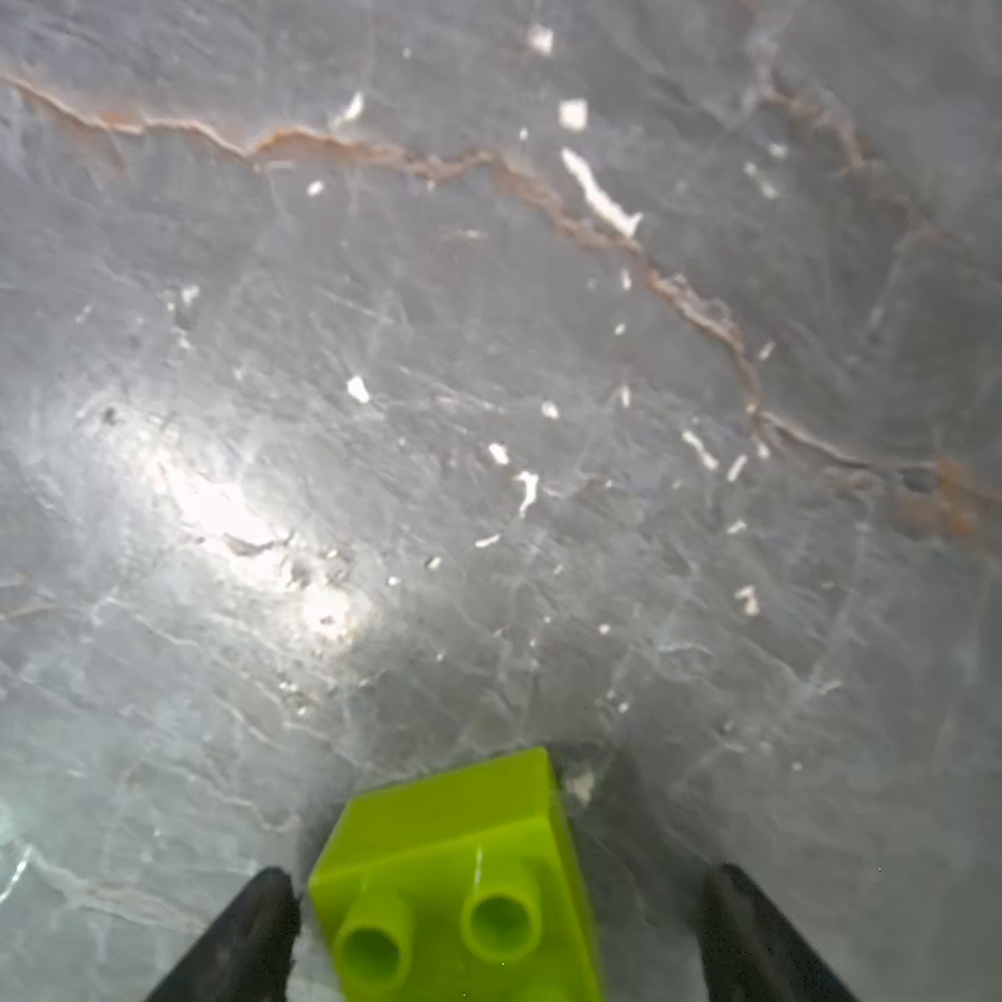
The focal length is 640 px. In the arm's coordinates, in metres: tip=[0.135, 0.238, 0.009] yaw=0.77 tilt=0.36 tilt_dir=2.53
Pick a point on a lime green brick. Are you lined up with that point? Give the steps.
Lime green brick: at (467, 932)
Spot straight below the gripper: (506, 887)
Gap right in the picture ≈ -0.004 m
Gap up in the picture ≈ 0.008 m, after correcting for the viewing angle (in raw pixels, the point is below the landing spot)
Picture right, in the arm's axes = (cos(yaw), sin(yaw)) = (cos(0.77), sin(0.77)) = (0.718, 0.696)
Picture up, in the arm's axes = (-sin(yaw), cos(yaw)) = (-0.696, 0.718)
Move = gap right × picture right + gap up × picture up = -0.004 × (0.718, 0.696) + 0.008 × (-0.696, 0.718) = (-0.008, 0.003) m
Target = tip + move = (0.135, 0.238) + (-0.008, 0.003) = (0.127, 0.241) m
Distance to move = √((-0.008)² + 0.003²) = 0.009 m
Lined up (within 0.02 m)? 0.009 < 0.02, so yes
